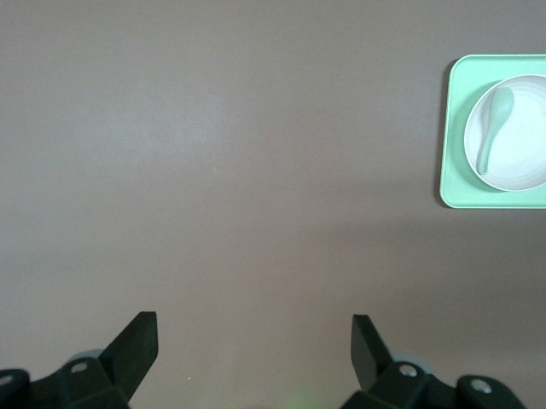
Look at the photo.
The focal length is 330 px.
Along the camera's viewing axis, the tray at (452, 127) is 586 mm out.
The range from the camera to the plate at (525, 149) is 582 mm.
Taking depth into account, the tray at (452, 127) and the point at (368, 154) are 156 mm apart.
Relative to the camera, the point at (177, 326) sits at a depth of 660 mm.
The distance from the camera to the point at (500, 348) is 655 mm.
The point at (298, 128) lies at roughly 594 mm from the camera.
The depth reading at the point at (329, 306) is 647 mm.
